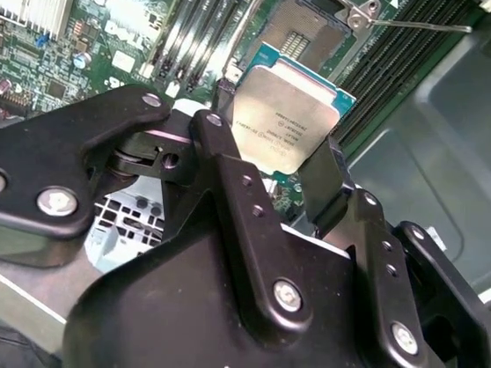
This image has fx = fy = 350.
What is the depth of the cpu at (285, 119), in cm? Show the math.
Actual span ≈ 4.4 cm
Edges: (236, 89), (322, 142)
Span in the image = √((322 − 236)² + (142 − 89)²) = 101 px
Depth = focal length × actual span ÷ span in the image = 350 × 4.4 ÷ 101 = 15.2 cm
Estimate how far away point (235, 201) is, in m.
0.078
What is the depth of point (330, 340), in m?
0.067
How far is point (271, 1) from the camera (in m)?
0.213
